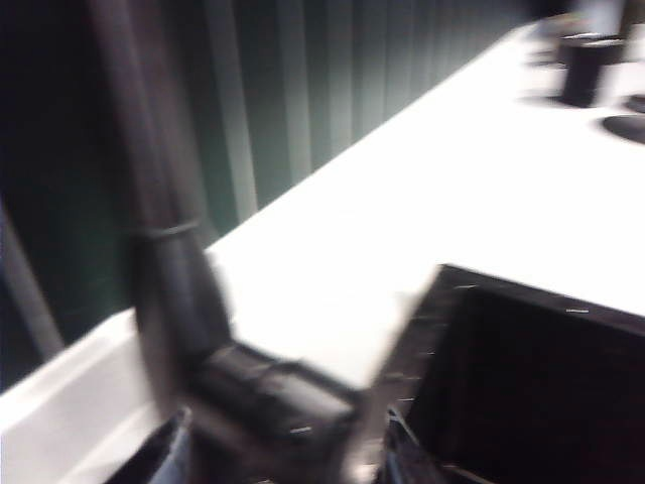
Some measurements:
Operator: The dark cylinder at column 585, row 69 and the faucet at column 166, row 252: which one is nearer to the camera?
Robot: It's the faucet.
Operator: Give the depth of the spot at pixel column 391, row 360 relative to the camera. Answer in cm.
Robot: Estimated at 29.1 centimetres.
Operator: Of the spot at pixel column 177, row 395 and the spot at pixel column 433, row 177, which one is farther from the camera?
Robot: That's the spot at pixel column 433, row 177.
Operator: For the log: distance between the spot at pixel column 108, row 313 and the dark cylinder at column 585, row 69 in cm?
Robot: They're about 86.8 centimetres apart.
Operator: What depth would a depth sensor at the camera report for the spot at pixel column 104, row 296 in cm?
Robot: 24.1 centimetres, roughly.
